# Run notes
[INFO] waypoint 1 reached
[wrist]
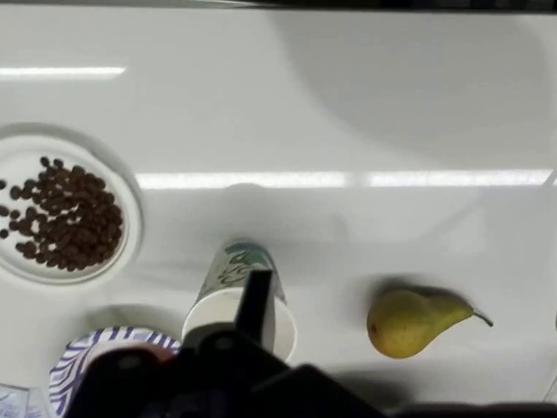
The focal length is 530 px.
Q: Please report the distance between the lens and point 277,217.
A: Approximately 490 millimeters
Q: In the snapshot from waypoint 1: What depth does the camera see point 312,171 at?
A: Approximately 473 millimeters
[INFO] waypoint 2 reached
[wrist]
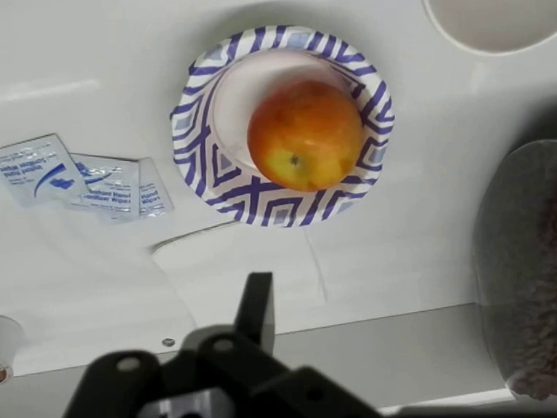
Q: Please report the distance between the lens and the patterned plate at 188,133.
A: Approximately 355 millimeters
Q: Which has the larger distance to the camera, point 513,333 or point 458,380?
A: Point 458,380
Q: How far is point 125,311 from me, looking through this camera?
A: Approximately 507 millimeters
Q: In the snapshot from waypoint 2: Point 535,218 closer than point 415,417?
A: No
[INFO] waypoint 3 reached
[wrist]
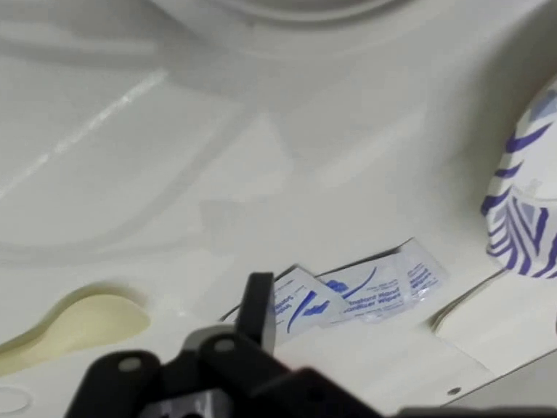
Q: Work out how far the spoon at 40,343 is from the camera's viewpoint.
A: Approximately 267 millimeters
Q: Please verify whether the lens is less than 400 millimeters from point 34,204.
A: Yes
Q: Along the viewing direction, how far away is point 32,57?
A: Approximately 174 millimeters
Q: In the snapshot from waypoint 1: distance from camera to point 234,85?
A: Approximately 443 millimeters
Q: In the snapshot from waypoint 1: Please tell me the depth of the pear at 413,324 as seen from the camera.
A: Approximately 477 millimeters
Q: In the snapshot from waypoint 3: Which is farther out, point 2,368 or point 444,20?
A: Point 2,368
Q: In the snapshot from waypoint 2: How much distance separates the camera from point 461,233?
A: Approximately 468 millimeters
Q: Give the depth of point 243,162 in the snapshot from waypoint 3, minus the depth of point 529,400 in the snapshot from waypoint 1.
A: -371 millimeters
